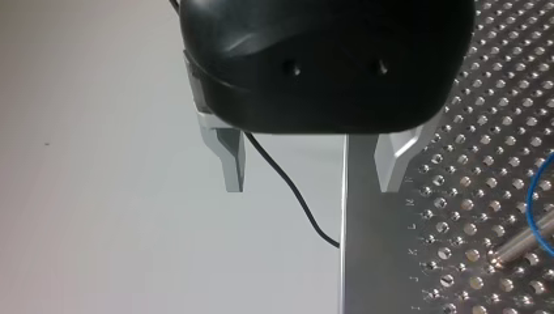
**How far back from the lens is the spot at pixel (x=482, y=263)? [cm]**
About 28.9 cm.

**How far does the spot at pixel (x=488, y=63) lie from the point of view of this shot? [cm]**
The depth is 37.1 cm.

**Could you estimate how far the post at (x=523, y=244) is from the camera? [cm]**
It's about 25.2 cm away.

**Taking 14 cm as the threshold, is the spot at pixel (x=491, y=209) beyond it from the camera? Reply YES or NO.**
YES

